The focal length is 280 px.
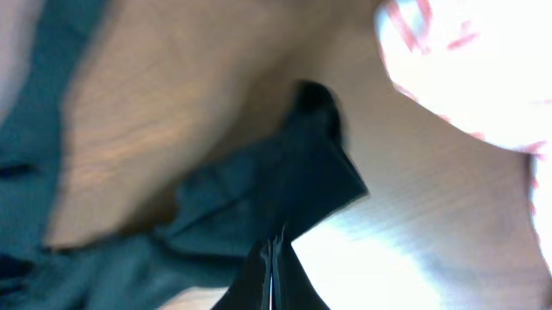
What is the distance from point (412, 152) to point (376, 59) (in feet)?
0.259

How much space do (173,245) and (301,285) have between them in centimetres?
25.1

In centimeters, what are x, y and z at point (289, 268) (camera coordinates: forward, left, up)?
(7.1, -0.3, -2.9)

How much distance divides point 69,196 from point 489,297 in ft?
1.355

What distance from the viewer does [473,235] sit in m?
0.231

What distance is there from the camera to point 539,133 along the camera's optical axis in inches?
7.41

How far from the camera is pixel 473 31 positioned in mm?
170

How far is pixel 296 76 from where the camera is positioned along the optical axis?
23.1 centimetres

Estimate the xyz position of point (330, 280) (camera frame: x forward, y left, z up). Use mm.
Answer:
(263, -50, -117)

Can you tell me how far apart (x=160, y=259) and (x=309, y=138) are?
196 mm

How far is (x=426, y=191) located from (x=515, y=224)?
71 millimetres

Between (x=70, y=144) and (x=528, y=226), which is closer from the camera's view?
(x=528, y=226)

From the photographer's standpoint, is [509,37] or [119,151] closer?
[509,37]

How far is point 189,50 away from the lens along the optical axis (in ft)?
0.796

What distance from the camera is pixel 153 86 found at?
255 millimetres

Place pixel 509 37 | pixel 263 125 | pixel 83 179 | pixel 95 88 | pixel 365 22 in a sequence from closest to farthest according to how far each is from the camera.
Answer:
pixel 509 37 → pixel 365 22 → pixel 263 125 → pixel 95 88 → pixel 83 179

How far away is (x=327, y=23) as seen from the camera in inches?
8.60

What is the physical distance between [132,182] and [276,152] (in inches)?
5.96

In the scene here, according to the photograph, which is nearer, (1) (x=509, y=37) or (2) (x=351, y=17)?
(1) (x=509, y=37)

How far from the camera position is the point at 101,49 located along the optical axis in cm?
25.7

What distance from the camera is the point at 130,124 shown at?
26.7 centimetres

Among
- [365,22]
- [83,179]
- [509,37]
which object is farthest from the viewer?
[83,179]

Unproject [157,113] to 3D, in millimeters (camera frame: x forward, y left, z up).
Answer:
(260, 110, 38)
